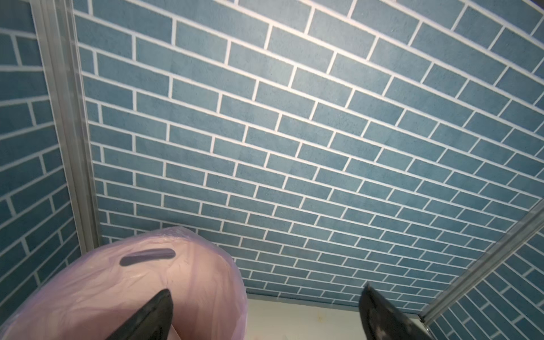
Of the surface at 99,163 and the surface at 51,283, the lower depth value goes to the surface at 51,283.
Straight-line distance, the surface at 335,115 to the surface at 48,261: 26 inches.
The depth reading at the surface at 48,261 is 15 inches.
